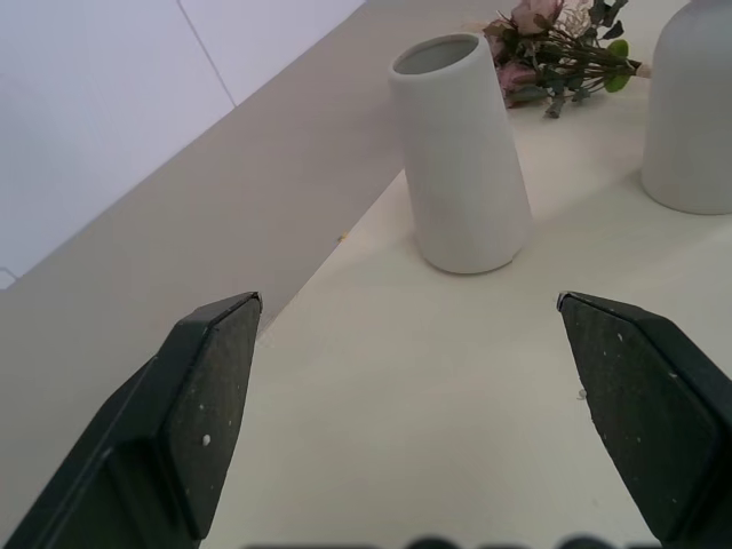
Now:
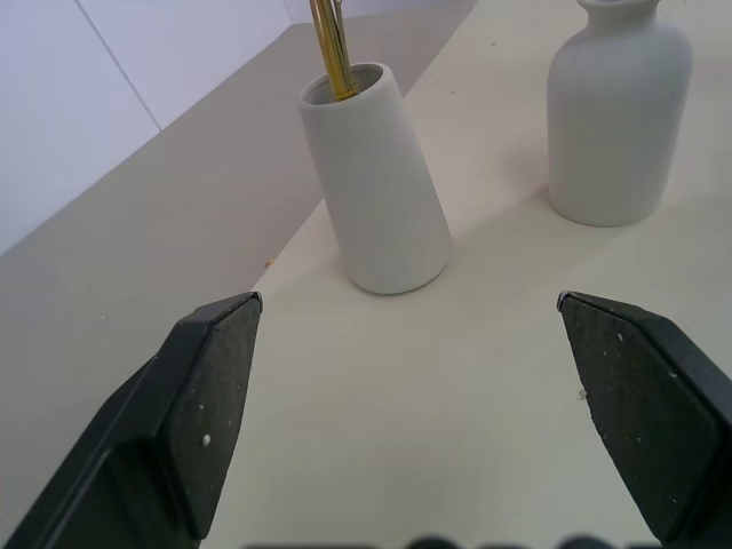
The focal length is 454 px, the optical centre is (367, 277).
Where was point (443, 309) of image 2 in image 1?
[518, 292]
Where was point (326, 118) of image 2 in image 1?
[415, 89]
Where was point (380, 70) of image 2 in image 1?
[475, 40]
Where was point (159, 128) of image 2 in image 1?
[234, 104]
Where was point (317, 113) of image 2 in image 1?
[406, 83]
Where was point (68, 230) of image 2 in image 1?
[150, 198]
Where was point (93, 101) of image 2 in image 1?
[177, 75]
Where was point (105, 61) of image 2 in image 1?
[190, 37]
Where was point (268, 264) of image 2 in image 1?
[339, 238]
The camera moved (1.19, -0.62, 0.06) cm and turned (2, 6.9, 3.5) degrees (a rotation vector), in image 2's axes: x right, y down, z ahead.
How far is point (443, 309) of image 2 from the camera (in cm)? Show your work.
Same point in image 1: (518, 292)
Lens distortion: small
Corrected for the turn = (518, 292) rotated by (-2, -6.9, -3.5) degrees = (461, 300)
Shift in x = 461 - 443 = 18 px
Pixels from centre = 461 - 367 = 94 px
Depth = (focal length * move right - pixels from centre * move ahead) / shift = (454 * 1.19 - 94 * 0.06) / 18 = (540.26 - 5.64) / 18 = 534.62 / 18 = 29.7 cm
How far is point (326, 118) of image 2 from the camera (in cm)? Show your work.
Same point in image 1: (415, 89)
Lens distortion: small
Corrected for the turn = (415, 89) rotated by (-2, -6.9, -3.5) degrees = (349, 107)
Shift in x = 349 - 326 = 23 px
Pixels from centre = 349 - 367 = -18 px
Depth = (focal length * move right - pixels from centre * move ahead) / shift = (454 * 1.19 - (-18) * 0.06) / 23 = (540.26 - (-1.08)) / 23 = 541.34 / 23 = 23.5 cm
